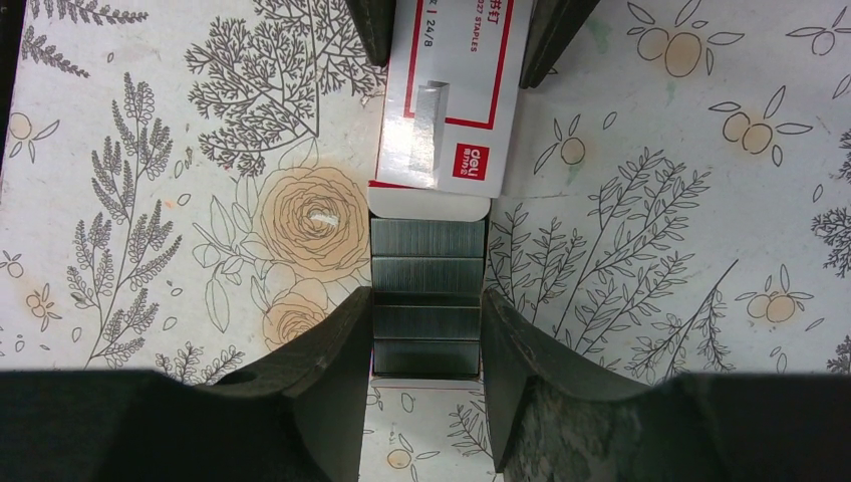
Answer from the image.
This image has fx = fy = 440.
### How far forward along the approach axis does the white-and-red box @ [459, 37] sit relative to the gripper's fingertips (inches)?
1.6in

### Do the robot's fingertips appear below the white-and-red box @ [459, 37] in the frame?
yes

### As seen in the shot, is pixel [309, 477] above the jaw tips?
no

